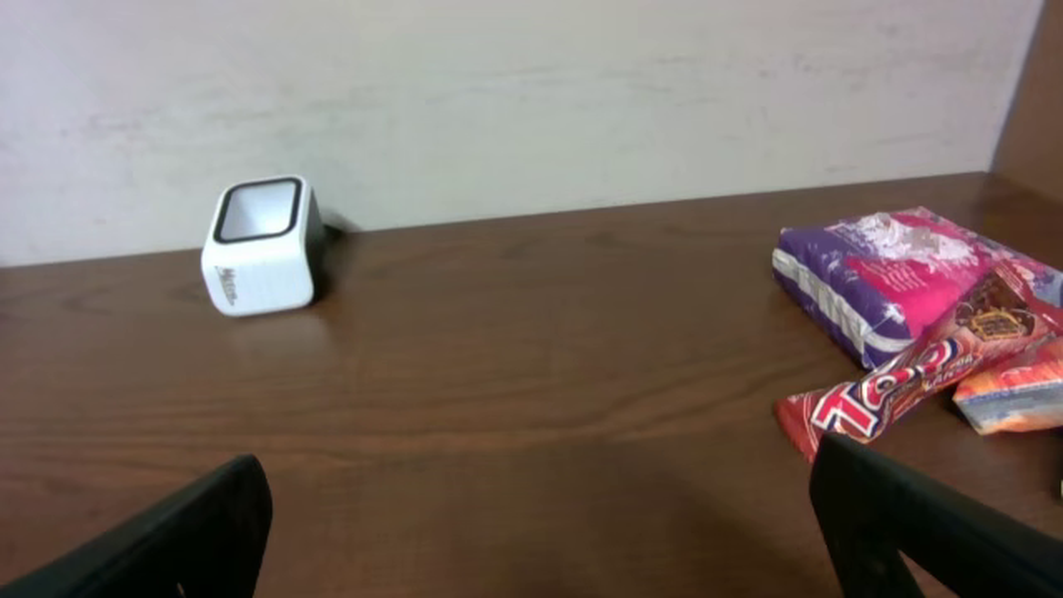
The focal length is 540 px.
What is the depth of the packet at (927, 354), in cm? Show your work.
Actual size ~ 16.7 cm
Edges: (789, 436), (1031, 294)
Size in the image = sqrt((1031 - 789)**2 + (436 - 294)**2) = 281 px
Distance = focal length * actual size / size in the image = 540 * 16.7 / 281 = 32.1 cm
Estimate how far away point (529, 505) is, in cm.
28.9
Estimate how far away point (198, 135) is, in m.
0.551
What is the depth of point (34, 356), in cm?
45.5
